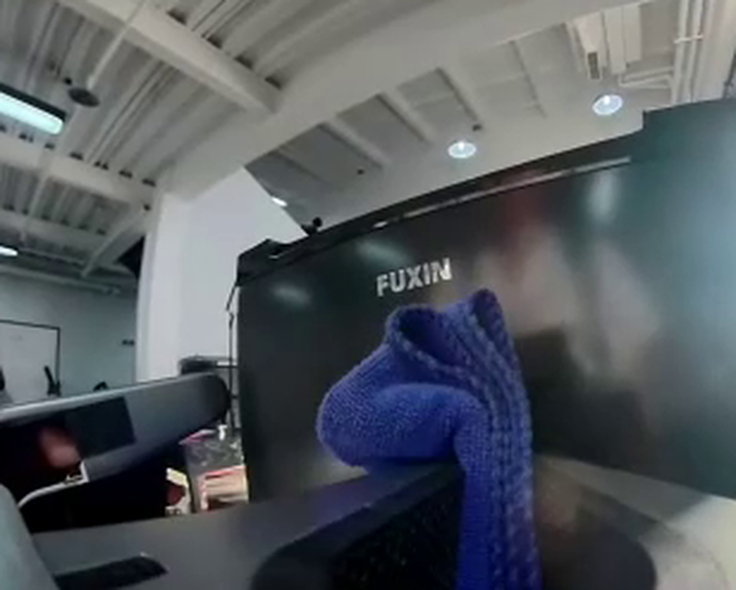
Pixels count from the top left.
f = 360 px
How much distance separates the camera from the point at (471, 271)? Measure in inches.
7.2 in
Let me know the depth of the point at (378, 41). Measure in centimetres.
172.9 cm
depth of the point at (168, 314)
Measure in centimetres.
303.9 cm
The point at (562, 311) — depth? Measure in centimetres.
15.2 cm
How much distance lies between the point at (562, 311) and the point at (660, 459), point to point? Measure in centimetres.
8.3 cm
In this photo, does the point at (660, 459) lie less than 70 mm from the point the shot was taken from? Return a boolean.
false
